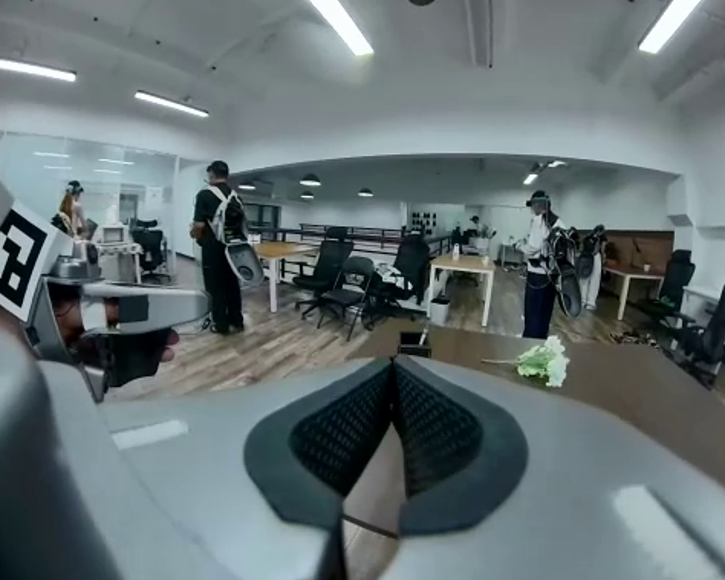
Q: How much farther than pixel (569, 135) is pixel (455, 299) from the camera? Round it. Write numbers in words.
A: Two hundred four centimetres
